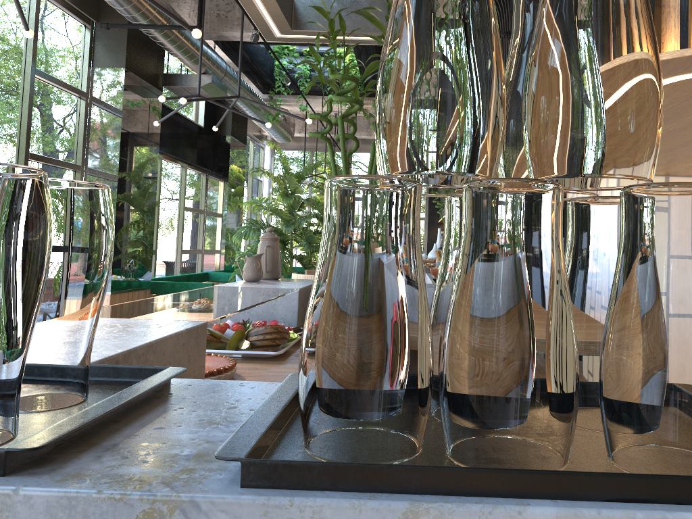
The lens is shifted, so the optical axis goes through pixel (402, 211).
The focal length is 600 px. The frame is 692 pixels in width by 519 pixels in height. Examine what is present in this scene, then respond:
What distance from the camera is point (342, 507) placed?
14.5 inches

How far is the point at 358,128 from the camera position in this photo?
14108mm

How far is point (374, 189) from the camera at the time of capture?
44 cm

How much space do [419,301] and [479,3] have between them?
0.23 m

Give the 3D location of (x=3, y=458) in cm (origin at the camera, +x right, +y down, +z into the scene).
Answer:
(-26, 16, 39)

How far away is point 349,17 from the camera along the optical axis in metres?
2.68

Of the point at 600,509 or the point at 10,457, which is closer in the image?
the point at 600,509

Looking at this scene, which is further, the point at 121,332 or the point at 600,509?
the point at 121,332

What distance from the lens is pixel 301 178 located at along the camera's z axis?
11661mm

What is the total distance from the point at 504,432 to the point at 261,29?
2.56m

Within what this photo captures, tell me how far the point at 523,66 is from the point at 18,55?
6.37 m

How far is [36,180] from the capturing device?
454 millimetres

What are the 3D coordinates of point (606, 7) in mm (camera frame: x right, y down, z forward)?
(146, -146, 430)

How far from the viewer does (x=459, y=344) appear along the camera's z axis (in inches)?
17.0

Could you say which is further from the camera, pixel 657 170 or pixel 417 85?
pixel 657 170

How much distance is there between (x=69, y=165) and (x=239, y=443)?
271 inches

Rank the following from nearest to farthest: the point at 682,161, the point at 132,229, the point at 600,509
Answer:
the point at 600,509 < the point at 682,161 < the point at 132,229

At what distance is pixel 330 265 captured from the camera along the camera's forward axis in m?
0.44

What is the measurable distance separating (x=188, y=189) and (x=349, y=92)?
26.6ft

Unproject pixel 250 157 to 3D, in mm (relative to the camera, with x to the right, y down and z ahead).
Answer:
(-3484, -1224, 13666)

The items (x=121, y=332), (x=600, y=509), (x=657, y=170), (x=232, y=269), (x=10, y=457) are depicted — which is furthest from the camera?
(x=232, y=269)

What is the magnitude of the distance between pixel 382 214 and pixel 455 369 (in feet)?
0.41

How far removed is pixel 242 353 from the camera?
5.16ft
